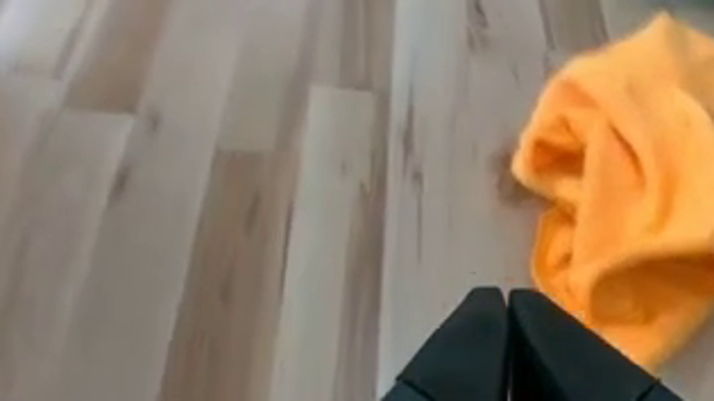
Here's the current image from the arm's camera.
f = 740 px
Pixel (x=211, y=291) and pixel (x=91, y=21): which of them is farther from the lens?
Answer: pixel (x=91, y=21)
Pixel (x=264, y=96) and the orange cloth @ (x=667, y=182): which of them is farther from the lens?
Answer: pixel (x=264, y=96)
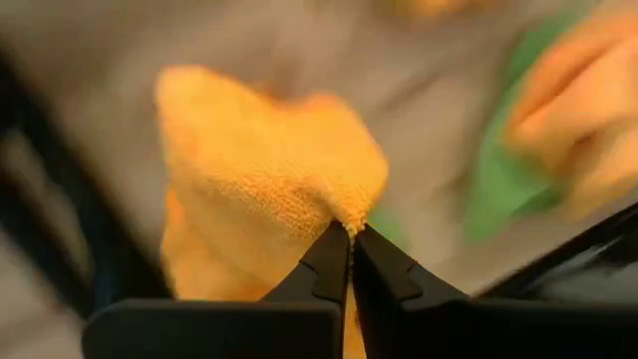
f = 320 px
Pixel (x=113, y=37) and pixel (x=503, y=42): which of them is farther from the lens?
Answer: pixel (x=503, y=42)
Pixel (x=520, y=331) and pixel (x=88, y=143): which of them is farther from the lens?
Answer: pixel (x=88, y=143)
